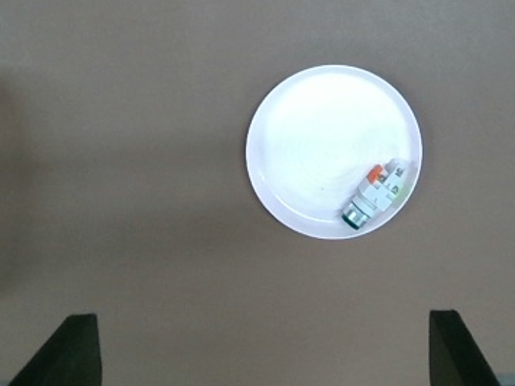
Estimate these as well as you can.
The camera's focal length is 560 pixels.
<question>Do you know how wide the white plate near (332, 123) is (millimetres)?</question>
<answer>185 millimetres</answer>
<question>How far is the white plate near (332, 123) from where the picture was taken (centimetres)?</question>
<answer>59.9 centimetres</answer>
